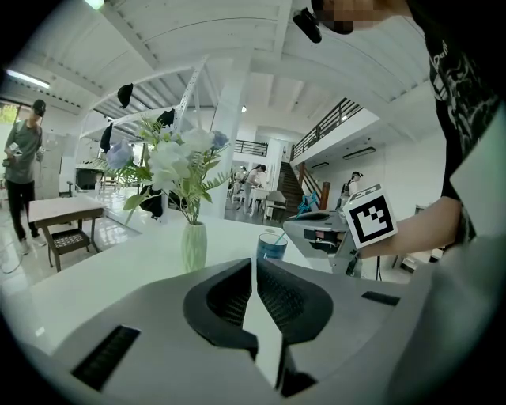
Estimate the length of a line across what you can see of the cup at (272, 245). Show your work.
Physical size ≈ 7.3 cm
Endpoints: (258, 244), (286, 246)
Size in the image = sqrt((286 - 258)^2 + (246 - 244)^2) = 28 px
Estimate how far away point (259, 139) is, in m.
6.861
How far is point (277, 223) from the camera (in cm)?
287.9
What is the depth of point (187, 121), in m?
0.766
